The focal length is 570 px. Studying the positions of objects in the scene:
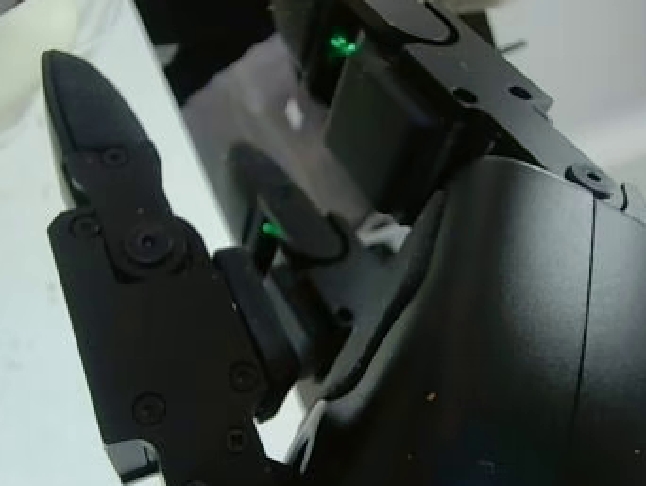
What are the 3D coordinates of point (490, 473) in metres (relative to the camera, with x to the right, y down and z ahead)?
(0.016, 0.023, 0.055)

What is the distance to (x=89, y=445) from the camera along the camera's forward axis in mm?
323

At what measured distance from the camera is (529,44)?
319.1cm

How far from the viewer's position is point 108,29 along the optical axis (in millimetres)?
486

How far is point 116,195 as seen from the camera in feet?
0.28

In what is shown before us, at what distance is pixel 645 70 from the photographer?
10.241 feet

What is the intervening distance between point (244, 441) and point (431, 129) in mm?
58

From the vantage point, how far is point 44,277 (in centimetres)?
33.5

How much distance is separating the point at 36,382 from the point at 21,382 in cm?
1.0

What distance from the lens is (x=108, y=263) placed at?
80 mm

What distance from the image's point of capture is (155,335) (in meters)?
0.08

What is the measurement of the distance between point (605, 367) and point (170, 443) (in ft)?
0.17

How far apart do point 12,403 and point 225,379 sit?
0.882ft

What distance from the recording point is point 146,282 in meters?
0.08

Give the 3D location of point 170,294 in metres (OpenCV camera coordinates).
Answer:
(-0.022, 0.007, 0.079)

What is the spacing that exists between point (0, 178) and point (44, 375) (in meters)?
0.12

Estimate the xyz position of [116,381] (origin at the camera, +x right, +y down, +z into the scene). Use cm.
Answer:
(-2.7, 1.8, 7.2)

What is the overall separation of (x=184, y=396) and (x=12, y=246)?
297mm
